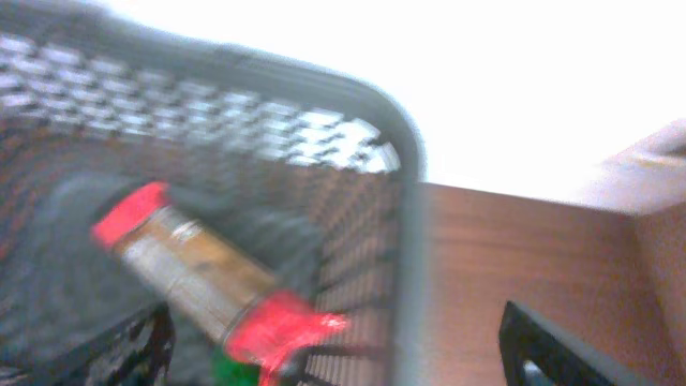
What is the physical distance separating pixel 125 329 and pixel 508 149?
51.8cm

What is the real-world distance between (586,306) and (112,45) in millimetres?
710

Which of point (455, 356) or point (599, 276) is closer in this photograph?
point (455, 356)

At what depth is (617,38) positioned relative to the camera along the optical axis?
32.3 cm

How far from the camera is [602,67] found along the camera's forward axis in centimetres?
35.3

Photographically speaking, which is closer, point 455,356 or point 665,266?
point 455,356

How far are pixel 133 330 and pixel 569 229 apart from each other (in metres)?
0.710

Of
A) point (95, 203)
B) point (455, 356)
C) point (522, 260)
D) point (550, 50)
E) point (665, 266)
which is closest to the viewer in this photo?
point (550, 50)

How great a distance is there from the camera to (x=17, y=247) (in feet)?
1.326

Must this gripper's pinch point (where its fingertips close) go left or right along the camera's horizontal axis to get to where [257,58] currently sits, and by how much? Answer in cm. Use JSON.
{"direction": "left", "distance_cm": 6.5}

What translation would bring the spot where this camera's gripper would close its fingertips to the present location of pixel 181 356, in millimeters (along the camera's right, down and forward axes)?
(-38, 5, -11)

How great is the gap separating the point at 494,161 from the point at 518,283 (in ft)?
0.655

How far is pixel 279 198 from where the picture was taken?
45.9cm

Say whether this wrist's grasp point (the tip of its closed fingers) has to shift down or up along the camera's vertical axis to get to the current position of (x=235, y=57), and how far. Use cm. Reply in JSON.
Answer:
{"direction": "up", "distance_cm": 13.9}

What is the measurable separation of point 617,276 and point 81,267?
0.810 m

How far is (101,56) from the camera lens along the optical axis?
264 millimetres

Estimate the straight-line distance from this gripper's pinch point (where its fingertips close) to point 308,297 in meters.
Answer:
0.369

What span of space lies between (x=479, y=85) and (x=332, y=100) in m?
0.196

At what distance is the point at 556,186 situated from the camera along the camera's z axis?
1.912 feet

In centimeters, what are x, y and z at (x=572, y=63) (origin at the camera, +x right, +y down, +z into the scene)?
(23.7, -13.1, 35.1)

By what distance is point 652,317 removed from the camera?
0.574 meters

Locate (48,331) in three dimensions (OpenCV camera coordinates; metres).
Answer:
(-0.318, 0.153, 0.376)

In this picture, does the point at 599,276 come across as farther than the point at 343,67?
Yes

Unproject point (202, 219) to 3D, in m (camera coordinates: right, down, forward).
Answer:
(-0.177, 0.035, 0.445)

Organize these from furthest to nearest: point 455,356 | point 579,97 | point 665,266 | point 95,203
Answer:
1. point 665,266
2. point 455,356
3. point 95,203
4. point 579,97

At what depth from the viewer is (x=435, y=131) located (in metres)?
0.470

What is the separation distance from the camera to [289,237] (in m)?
0.472
